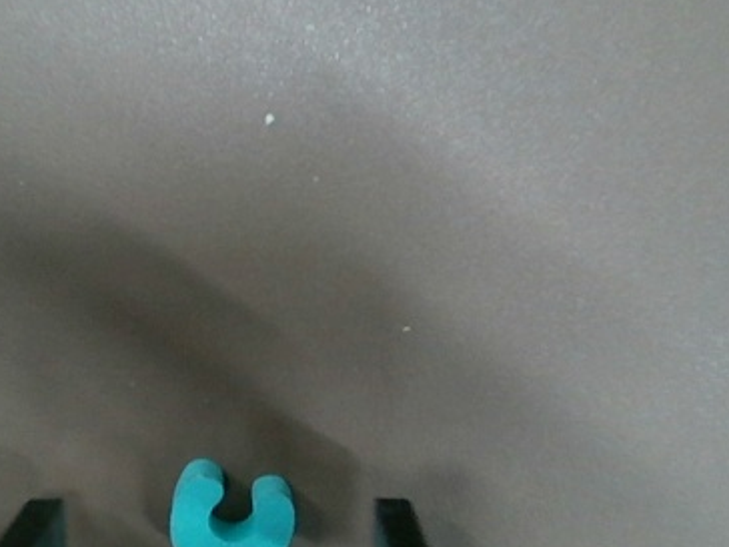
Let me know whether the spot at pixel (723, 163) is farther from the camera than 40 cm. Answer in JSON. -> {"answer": false}
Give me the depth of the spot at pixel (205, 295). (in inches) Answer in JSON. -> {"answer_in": 5.8}
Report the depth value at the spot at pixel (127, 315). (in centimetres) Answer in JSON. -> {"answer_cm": 14.6}
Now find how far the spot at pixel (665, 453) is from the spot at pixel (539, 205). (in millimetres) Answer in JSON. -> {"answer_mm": 60}
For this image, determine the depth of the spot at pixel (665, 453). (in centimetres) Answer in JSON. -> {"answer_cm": 16.9}
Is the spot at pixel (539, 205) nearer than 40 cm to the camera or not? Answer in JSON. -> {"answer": true}
